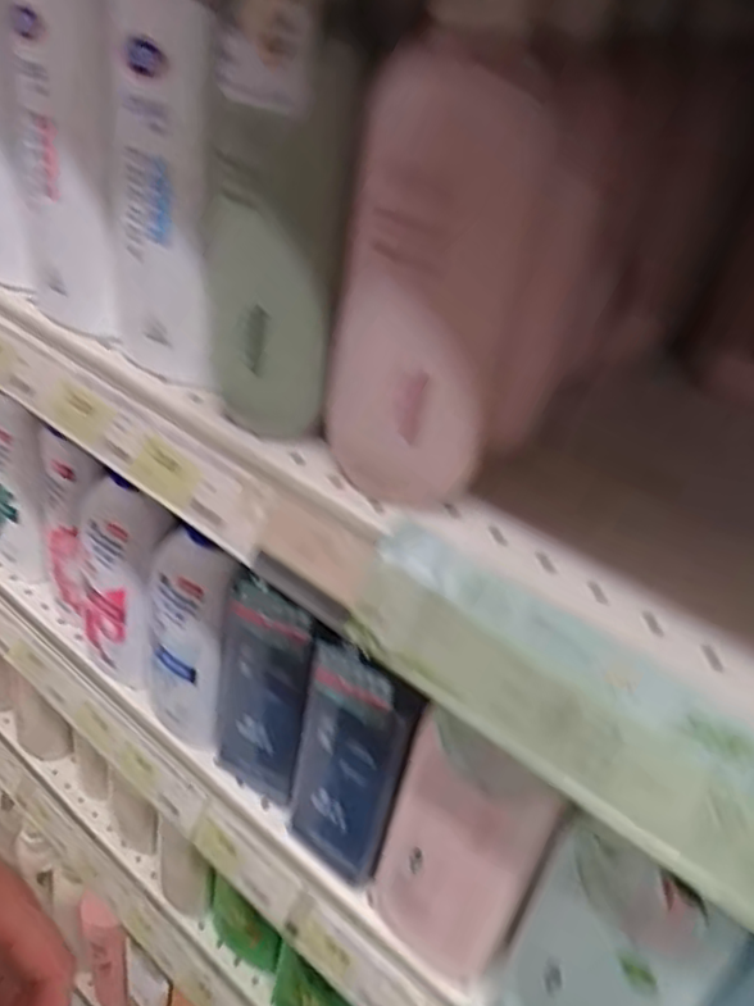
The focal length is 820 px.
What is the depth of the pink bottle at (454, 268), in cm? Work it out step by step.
Opposite edges: (474, 55), (375, 499)
Physical size ≈ 18.5 cm
Apparent size = sqrt((474 - 375)^2 + (499 - 55)^2) = 455 px
Depth = focal length * physical size / apparent size = 820 * 18.5 / 455 = 33.3 cm
